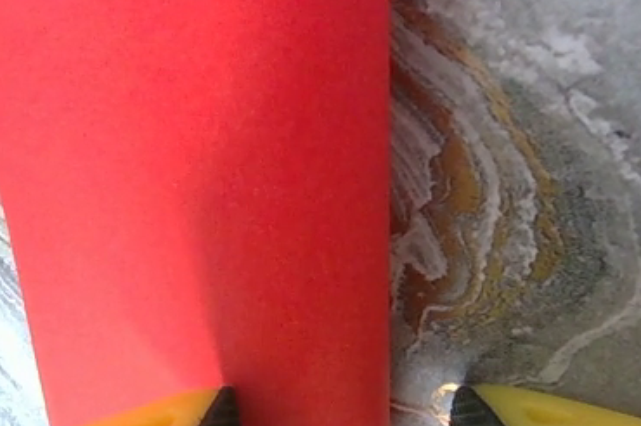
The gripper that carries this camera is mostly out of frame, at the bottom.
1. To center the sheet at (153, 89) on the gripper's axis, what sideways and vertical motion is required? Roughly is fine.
left: 0.03 m, then up: 0.04 m
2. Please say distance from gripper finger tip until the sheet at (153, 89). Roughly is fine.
0.05 m
